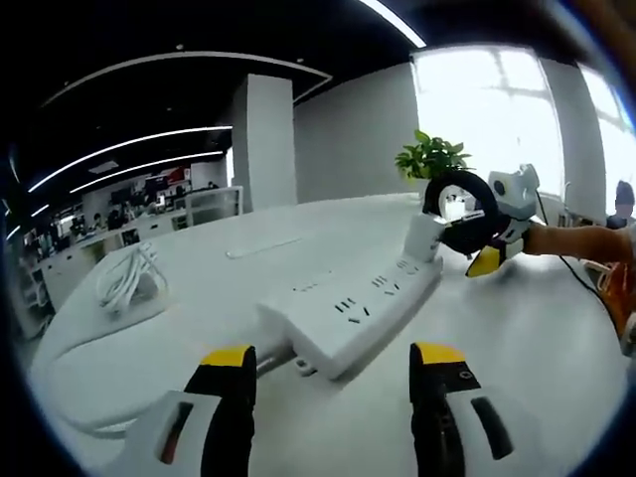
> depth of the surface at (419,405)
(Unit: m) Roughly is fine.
0.06 meters
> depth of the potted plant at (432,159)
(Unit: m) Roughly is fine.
0.80 meters
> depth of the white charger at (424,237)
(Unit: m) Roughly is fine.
0.22 meters
